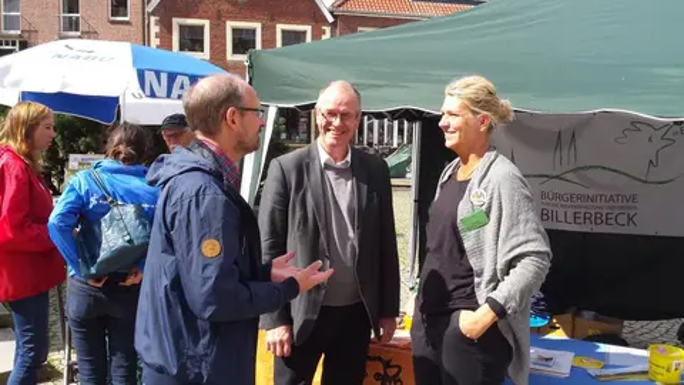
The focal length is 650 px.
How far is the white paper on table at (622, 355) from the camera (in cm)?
303.5
